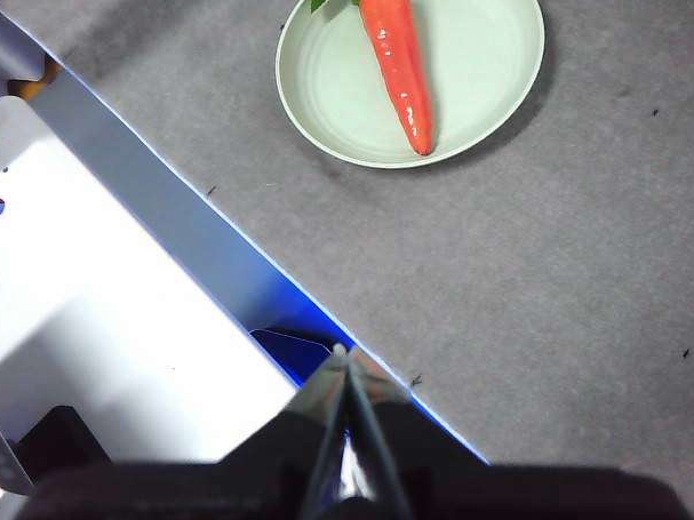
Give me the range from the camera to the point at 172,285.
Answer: 39.4 centimeters
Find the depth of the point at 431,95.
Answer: 39.2 centimeters
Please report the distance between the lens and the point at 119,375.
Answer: 38.2 centimeters
